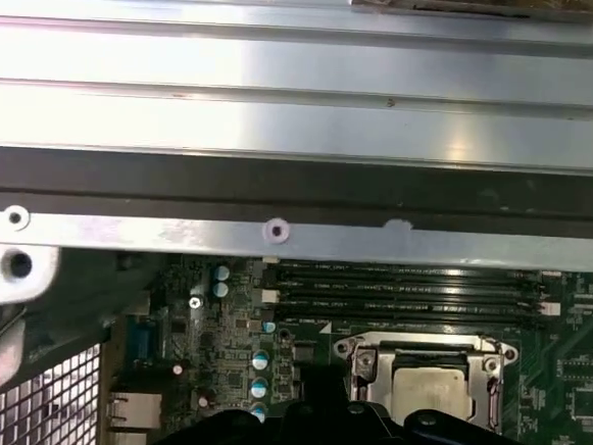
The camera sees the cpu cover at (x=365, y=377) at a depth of 0.220 metres.
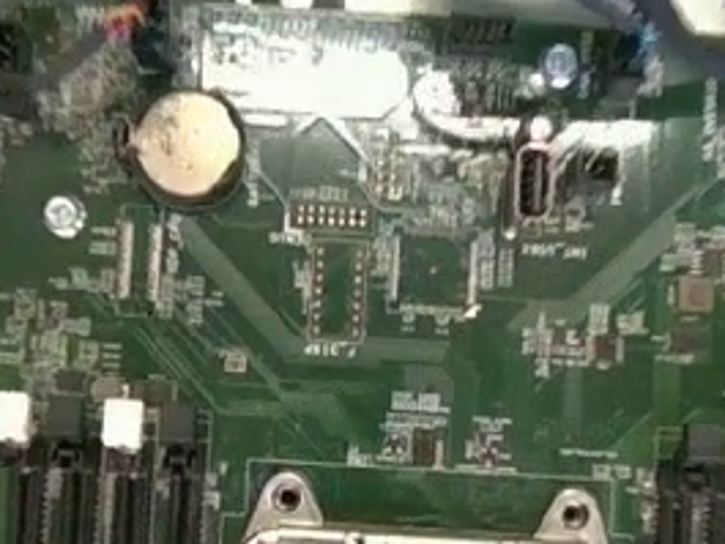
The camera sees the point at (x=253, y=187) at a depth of 0.216 metres.
